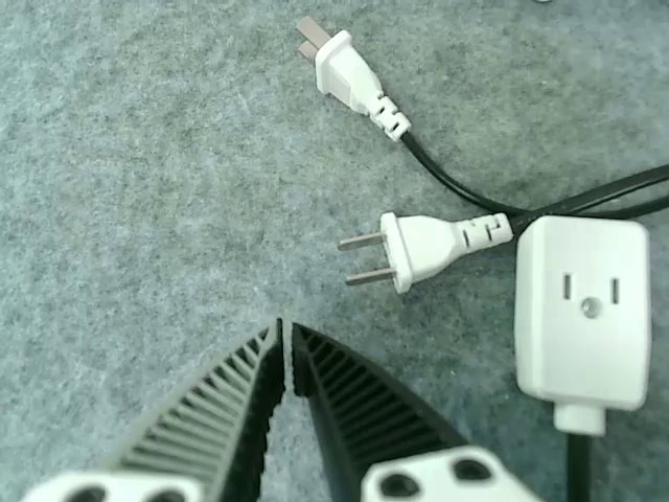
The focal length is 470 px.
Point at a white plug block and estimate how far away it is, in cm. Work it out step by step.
Position in the image: (583, 269)
Edge pixels: (579, 433), (586, 218)
Apparent size = √((586 - 579)² + (433 - 218)²) = 215 px
Physical size ≈ 5.2 cm
Distance from the camera = focal length × physical size / apparent size = 470 × 5.2 / 215 = 11.4 cm
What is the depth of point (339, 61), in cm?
14.0
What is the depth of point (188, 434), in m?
0.084
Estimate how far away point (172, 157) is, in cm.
15.4
